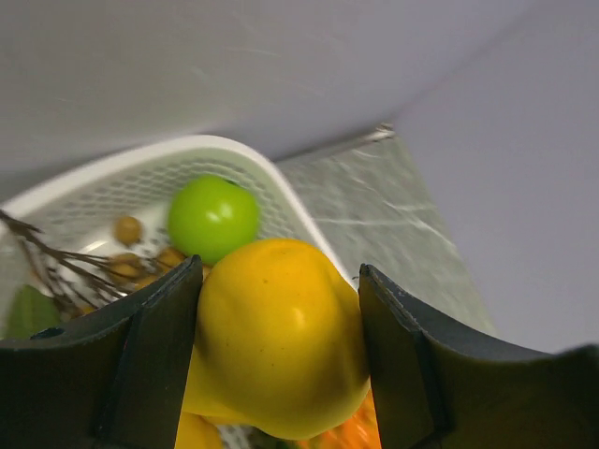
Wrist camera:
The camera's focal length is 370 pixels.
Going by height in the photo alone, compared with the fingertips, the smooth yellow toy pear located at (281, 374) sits lower.
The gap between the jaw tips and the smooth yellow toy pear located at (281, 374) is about 4.7 centimeters.
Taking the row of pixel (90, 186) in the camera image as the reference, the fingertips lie below it.
